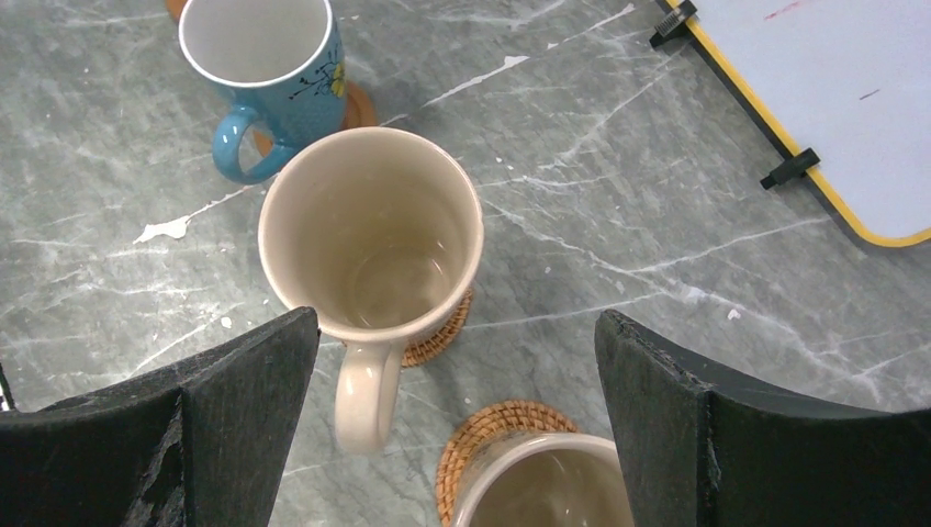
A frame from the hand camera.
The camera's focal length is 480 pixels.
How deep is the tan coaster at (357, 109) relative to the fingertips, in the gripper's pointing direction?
24.3 cm
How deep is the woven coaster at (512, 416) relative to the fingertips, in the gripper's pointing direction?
4.3 cm
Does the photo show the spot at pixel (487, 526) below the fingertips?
Yes
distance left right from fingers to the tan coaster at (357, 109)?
Left by 8.5 cm
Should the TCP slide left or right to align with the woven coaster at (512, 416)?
Right
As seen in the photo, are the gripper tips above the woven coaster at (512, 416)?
Yes
